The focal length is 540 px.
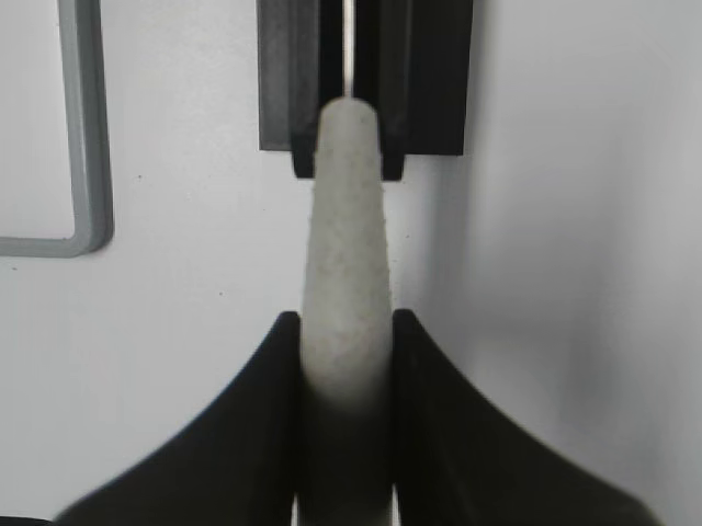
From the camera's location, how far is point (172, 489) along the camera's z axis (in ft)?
0.200

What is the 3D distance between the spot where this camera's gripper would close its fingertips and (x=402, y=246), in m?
0.102

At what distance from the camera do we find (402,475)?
98mm

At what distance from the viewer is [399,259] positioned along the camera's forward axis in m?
0.219

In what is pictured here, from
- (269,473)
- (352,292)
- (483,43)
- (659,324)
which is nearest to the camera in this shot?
(269,473)

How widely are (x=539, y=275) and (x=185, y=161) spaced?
0.149 meters

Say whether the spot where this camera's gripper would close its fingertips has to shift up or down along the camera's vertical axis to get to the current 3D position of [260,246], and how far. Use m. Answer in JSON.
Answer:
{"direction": "up", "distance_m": 0.024}

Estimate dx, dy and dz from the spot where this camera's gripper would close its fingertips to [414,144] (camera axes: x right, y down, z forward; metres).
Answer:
(0.024, -0.063, 0.084)

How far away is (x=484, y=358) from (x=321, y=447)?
5.94 inches

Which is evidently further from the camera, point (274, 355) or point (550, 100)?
point (550, 100)

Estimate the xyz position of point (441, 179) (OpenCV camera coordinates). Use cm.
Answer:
(3.5, -2.5, 21.2)

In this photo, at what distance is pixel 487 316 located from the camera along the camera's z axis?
223 mm

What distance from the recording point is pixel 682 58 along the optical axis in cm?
19.8

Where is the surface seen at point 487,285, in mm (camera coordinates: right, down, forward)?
(55, 17, 220)

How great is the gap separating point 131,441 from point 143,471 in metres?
0.201

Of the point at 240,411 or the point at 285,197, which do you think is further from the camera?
the point at 285,197

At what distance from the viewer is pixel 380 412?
92mm

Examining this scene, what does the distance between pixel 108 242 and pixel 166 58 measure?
78 millimetres

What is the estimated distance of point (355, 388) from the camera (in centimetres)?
9.0

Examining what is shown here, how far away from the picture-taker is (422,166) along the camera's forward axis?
0.211m

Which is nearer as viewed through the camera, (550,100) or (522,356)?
(550,100)

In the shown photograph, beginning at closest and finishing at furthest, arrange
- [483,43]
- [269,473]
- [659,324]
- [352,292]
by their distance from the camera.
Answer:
1. [269,473]
2. [352,292]
3. [483,43]
4. [659,324]

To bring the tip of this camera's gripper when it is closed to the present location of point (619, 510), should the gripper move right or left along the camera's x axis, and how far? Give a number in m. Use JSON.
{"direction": "right", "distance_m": 0.029}

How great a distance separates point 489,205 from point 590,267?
0.048 m

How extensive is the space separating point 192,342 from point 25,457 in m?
0.098

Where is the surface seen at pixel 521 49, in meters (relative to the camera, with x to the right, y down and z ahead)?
(0.062, -0.071, 0.200)

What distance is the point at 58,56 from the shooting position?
20.1cm
